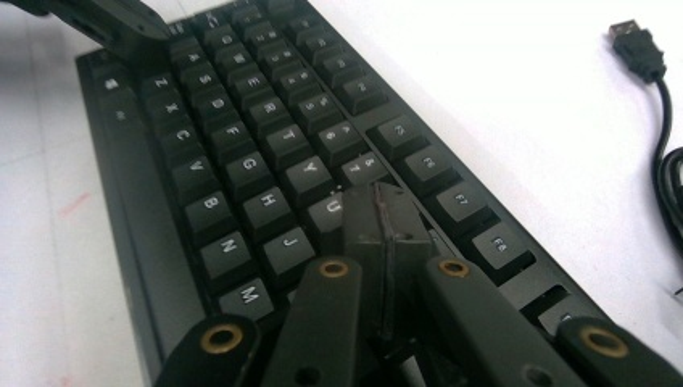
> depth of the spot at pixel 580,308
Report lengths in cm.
10.0cm
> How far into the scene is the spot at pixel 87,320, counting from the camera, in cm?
12.5cm
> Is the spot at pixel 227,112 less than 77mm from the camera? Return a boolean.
false
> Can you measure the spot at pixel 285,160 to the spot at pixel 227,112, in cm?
3.8cm
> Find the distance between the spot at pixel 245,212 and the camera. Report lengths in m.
0.124m
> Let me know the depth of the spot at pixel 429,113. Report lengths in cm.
17.5cm
